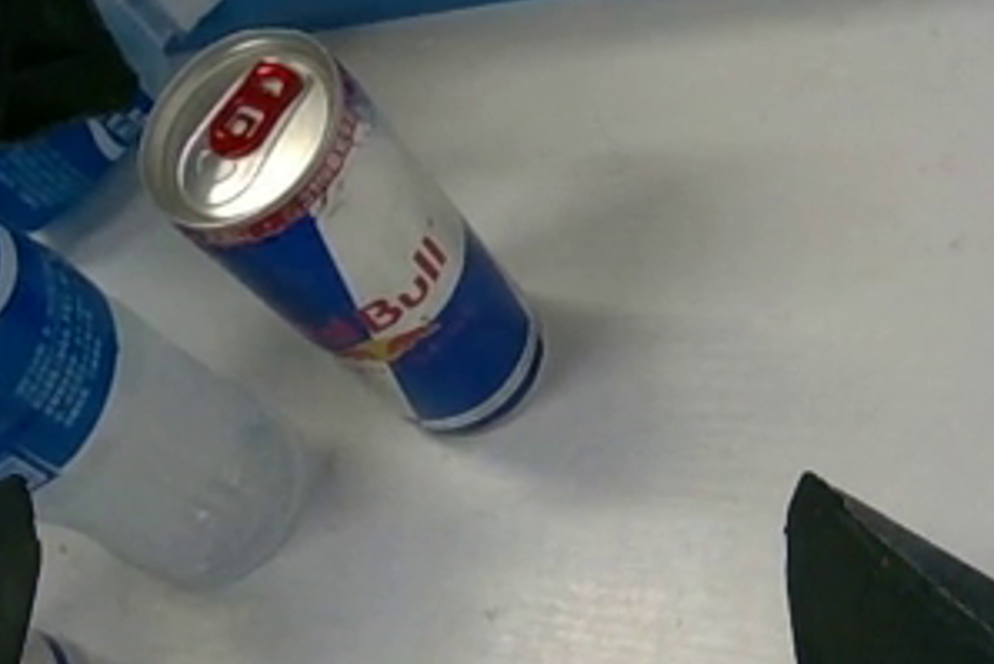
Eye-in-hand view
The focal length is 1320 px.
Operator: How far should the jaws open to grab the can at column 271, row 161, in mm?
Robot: 48 millimeters
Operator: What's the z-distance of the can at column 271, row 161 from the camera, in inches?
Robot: 11.3 inches
